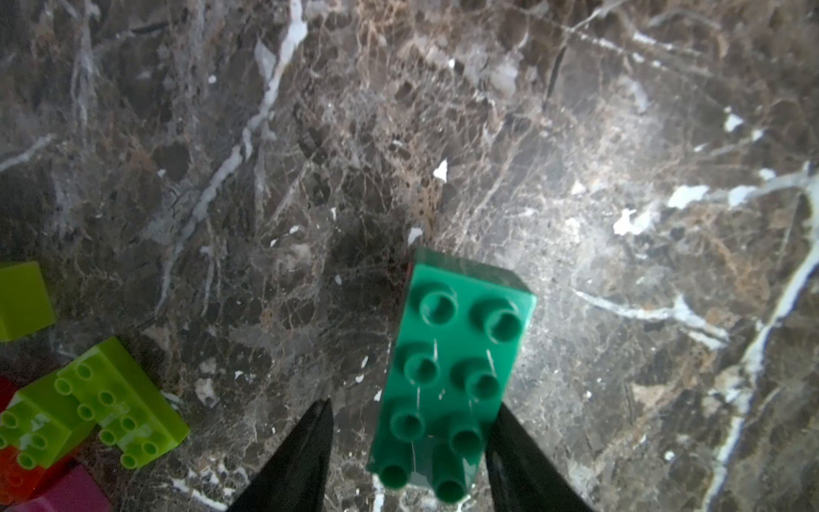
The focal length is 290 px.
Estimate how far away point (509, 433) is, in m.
0.076
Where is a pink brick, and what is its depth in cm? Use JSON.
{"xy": [75, 495], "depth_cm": 16.5}
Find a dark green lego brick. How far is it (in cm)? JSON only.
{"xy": [467, 301], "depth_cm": 7.2}
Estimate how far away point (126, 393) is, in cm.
14.6
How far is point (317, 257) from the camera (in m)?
0.134
